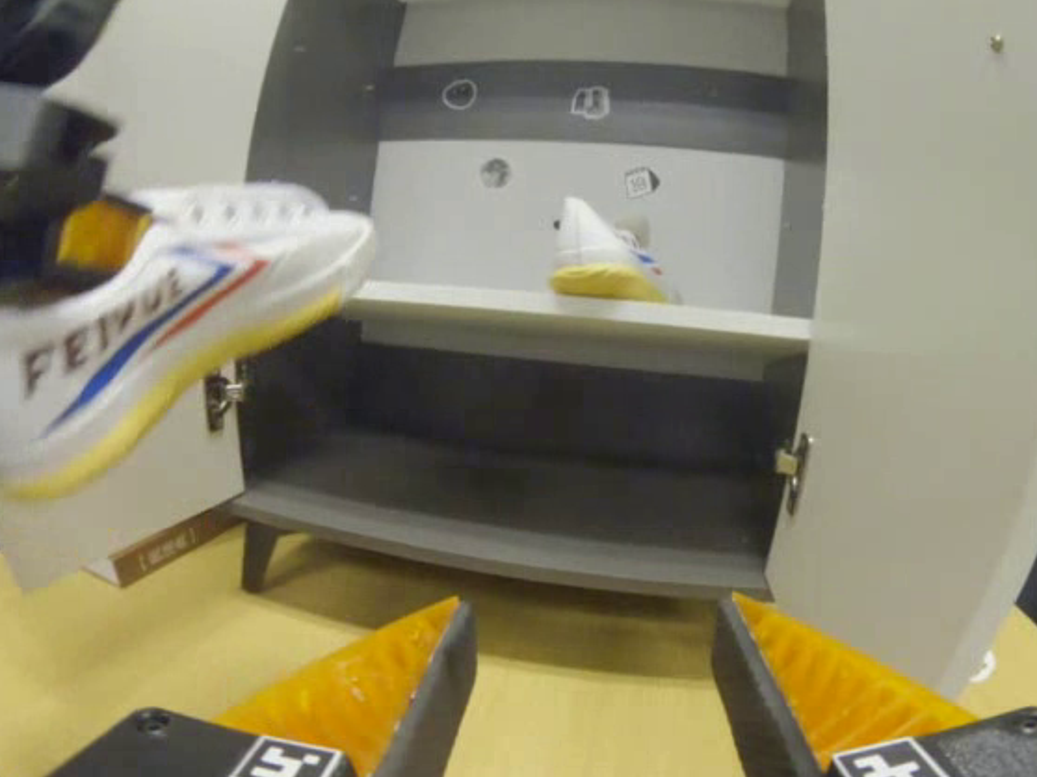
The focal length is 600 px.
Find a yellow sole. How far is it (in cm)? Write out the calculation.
Pixel: (604, 283)
Edge pixels: (553, 276), (654, 285)
Apparent span = √((654 − 553)² + (285 − 276)²) = 101 px
True span ≈ 6.9 cm
Depth = focal length × true span / apparent span = 600 × 6.9 / 101 = 41.0 cm
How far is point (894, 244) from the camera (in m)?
0.249
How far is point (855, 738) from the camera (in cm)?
7.8
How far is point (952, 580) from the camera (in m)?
0.164
